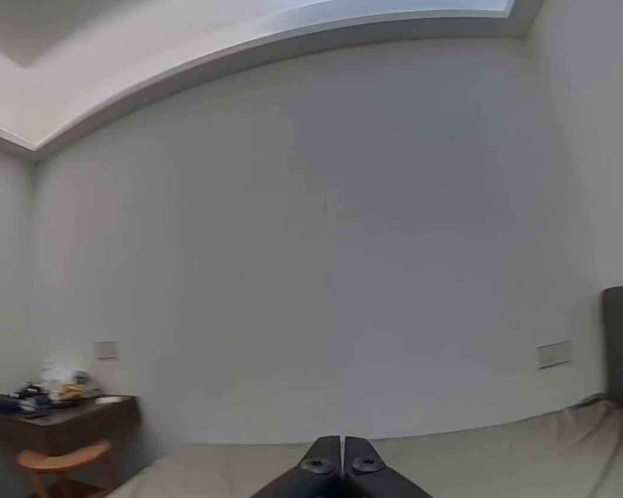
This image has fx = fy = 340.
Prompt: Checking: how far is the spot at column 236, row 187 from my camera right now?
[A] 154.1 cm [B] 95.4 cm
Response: [A] 154.1 cm

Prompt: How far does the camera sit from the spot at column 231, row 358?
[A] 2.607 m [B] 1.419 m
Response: [B] 1.419 m

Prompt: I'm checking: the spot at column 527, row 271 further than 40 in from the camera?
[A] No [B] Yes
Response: [B] Yes

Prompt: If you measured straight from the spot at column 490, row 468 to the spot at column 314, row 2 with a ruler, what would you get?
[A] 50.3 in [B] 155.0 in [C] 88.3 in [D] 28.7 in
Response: [C] 88.3 in

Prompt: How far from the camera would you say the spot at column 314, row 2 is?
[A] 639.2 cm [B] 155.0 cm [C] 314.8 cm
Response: [B] 155.0 cm

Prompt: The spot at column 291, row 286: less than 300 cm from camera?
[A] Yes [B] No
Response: [A] Yes

